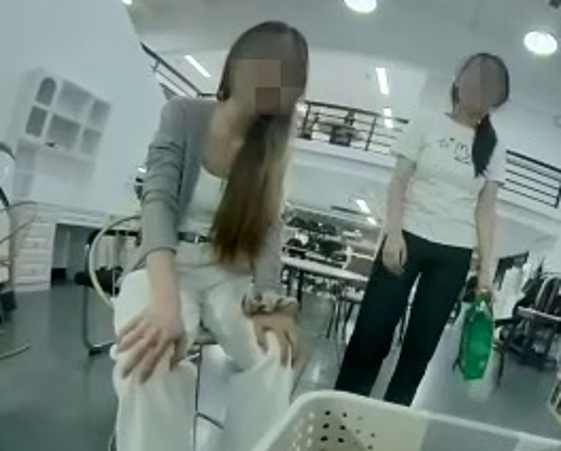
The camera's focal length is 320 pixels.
Is the point at column 196, row 105 farther from the camera than the point at column 472, row 394, or is it the other way around?

the point at column 472, row 394

Is the point at column 528, row 235 farther from the camera than the point at column 479, row 413, or is it the other way around?

the point at column 528, row 235

Is the point at column 328, row 256 farther from the camera than the point at column 513, row 398, or is it the other way around?

the point at column 328, row 256

So how far away from us is the point at column 502, row 307 in this picture (centimetres)? A rough figure will do. Write numbers in words.

four hundred thirty-three centimetres

What's the distance between the point at column 328, row 256 and the point at column 513, row 398 (centimetres)? A rough figure will do. Write numbers in words.

three hundred ninety-nine centimetres

How much distance lies between the point at column 528, row 235 and the point at column 196, row 105, point to point (centimetres)? A rough figure will do. Write numbers in words.

five hundred sixty-seven centimetres

